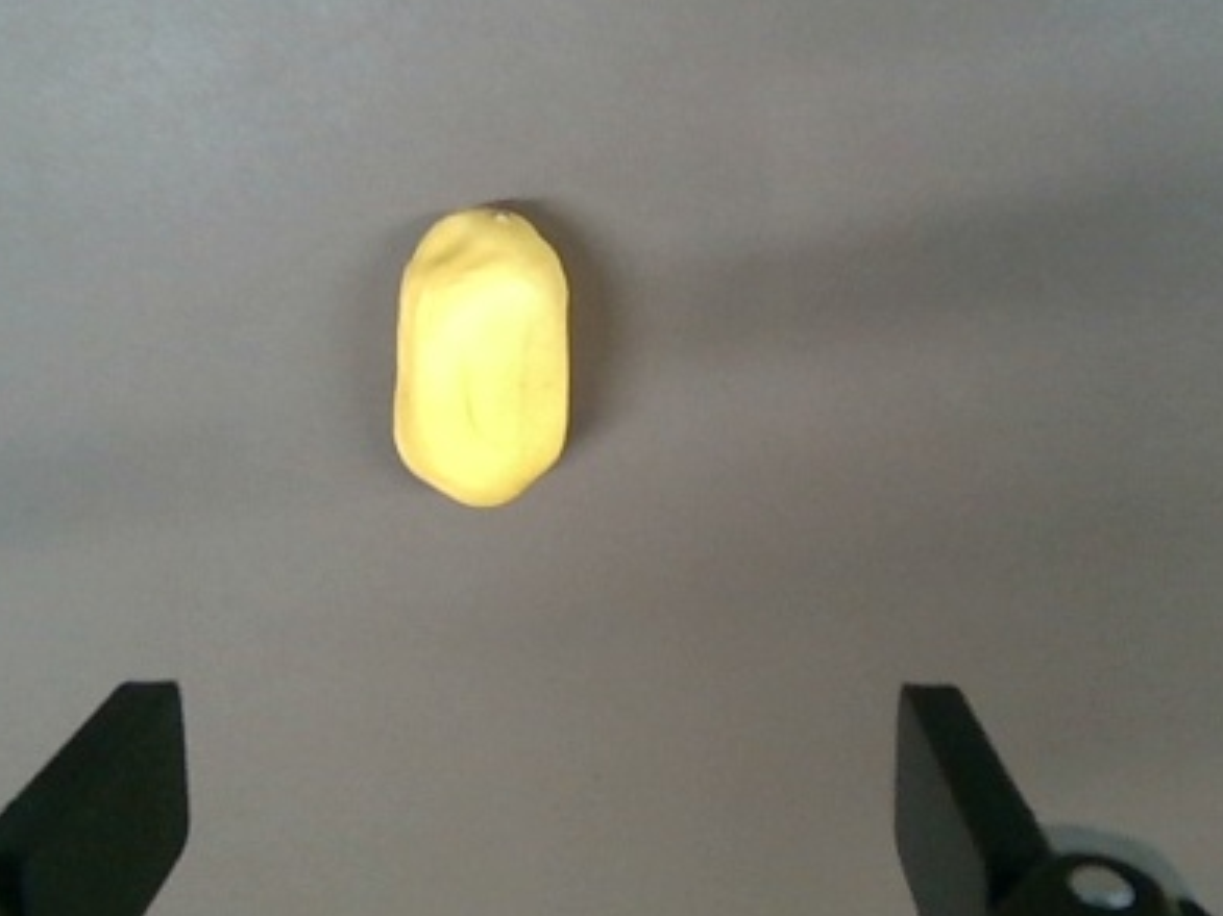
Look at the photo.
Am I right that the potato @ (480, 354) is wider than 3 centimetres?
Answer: yes
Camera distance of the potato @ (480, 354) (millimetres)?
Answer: Maybe 349 millimetres.
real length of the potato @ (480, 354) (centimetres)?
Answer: 9.0 centimetres, roughly.
